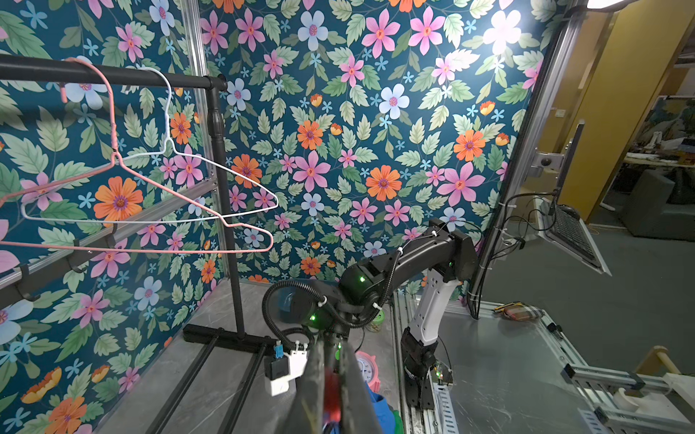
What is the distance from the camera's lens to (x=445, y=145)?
790 millimetres

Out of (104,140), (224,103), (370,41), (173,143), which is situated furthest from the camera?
(224,103)

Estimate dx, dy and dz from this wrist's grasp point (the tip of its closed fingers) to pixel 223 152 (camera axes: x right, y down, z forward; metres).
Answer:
(-0.253, -0.189, 0.448)

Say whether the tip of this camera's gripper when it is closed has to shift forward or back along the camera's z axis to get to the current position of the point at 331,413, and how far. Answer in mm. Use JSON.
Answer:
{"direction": "back", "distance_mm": 33}

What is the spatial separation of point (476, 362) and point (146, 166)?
1.136 meters

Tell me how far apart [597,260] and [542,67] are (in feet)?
1.780

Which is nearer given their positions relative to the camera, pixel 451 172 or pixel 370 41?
pixel 370 41

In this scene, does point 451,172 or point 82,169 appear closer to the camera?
point 82,169

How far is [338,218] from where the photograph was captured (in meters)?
0.959

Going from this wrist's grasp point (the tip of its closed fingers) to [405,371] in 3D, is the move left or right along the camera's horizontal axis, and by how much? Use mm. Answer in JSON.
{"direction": "right", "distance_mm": 208}

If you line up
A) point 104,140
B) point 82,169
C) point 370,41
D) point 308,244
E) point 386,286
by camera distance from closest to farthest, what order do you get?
point 386,286
point 82,169
point 104,140
point 370,41
point 308,244

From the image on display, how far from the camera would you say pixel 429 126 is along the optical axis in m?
0.774

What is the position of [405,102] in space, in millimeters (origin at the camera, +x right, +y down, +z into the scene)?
(218, -340, 757)

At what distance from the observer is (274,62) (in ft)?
2.536

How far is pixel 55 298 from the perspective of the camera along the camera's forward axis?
0.491m

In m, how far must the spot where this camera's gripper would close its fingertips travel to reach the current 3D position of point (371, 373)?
0.715

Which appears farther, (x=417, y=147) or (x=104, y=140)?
(x=417, y=147)

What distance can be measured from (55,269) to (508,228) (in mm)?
1235

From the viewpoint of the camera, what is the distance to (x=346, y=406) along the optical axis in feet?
0.209

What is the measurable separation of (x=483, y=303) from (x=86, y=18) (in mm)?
1432

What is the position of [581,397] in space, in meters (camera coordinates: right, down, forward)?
(0.712, 0.485, 0.701)

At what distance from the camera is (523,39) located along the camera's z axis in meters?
0.650

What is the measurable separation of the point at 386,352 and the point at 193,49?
109.9 centimetres

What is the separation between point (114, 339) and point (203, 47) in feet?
2.766

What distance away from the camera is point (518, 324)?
3.069 feet

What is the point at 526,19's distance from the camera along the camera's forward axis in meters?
0.632

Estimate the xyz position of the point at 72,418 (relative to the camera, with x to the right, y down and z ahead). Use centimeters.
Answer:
(-58.5, 41.6, 53.6)
